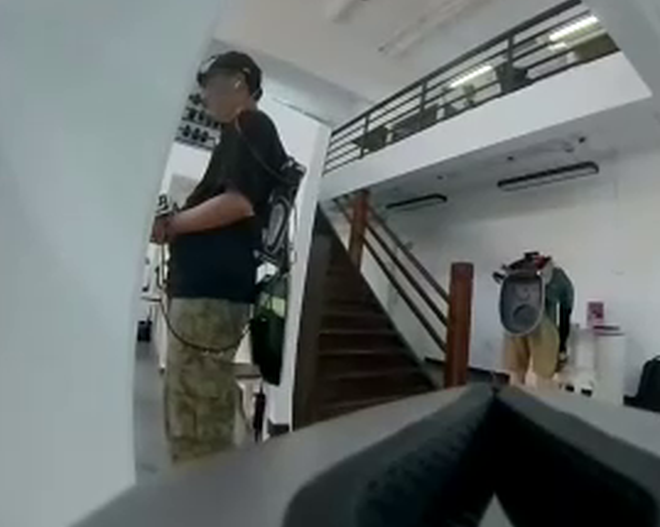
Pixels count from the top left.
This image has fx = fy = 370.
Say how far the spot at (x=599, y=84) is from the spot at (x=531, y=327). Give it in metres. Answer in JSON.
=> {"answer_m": 1.87}
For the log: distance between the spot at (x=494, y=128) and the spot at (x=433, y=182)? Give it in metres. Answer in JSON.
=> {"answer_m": 1.87}
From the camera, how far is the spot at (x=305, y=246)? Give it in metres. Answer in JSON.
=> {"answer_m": 2.58}
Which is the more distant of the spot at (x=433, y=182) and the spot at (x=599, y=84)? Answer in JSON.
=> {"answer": "spot at (x=433, y=182)"}
